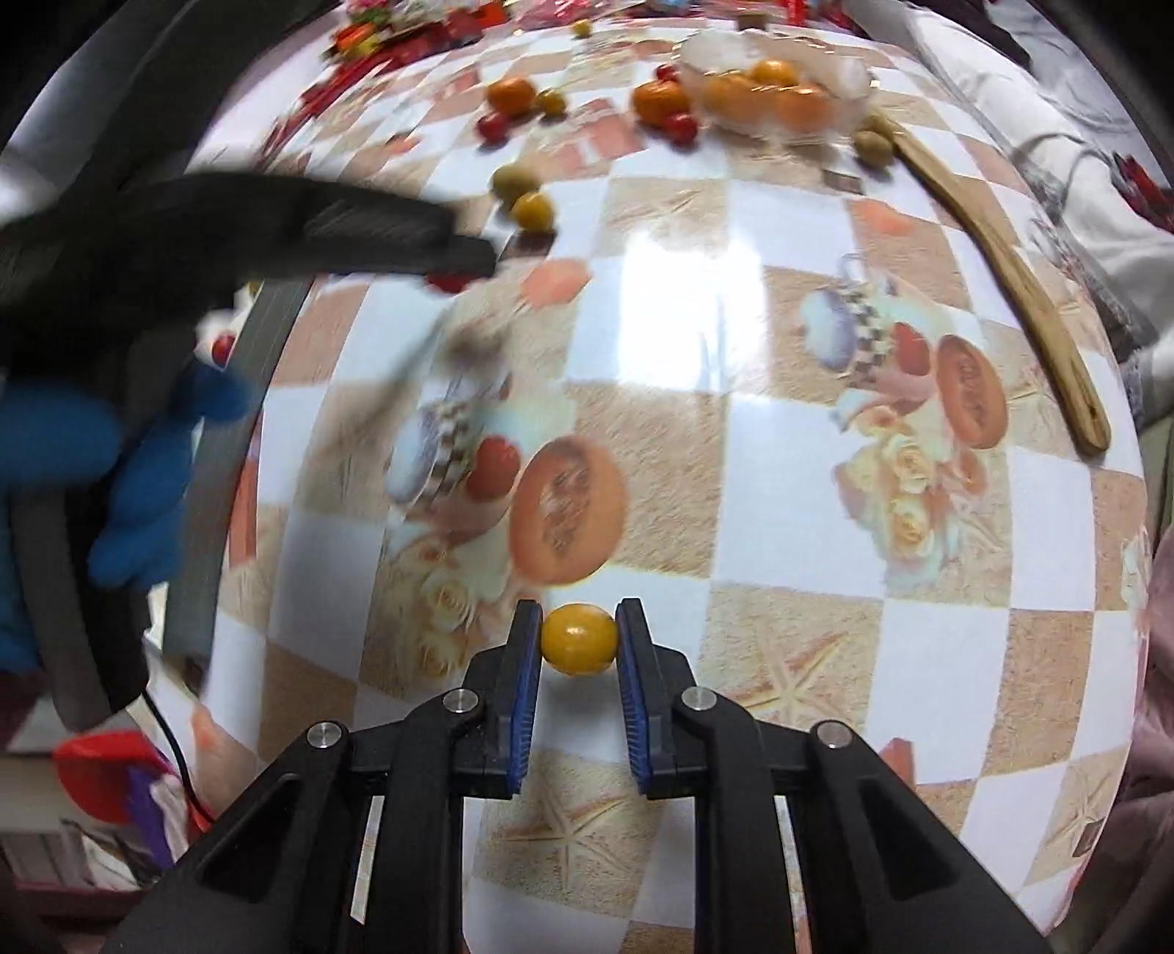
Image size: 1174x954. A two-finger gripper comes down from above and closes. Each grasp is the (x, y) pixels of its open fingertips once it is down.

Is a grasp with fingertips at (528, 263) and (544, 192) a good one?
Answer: No

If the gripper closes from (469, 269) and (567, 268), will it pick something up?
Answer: No

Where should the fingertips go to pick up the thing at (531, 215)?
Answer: [[497, 241], [578, 210]]

